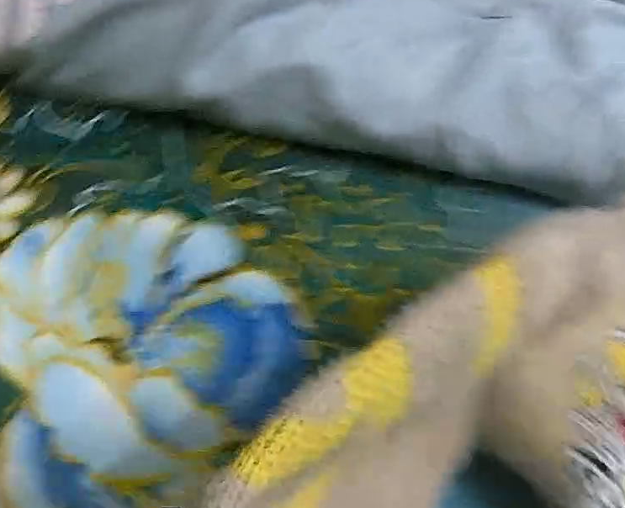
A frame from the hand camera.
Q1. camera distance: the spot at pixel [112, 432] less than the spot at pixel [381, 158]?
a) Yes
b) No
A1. a

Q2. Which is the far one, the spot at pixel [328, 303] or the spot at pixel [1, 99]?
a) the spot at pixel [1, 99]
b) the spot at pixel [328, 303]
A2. a

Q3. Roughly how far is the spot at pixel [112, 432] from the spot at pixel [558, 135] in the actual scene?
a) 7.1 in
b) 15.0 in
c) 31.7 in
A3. b

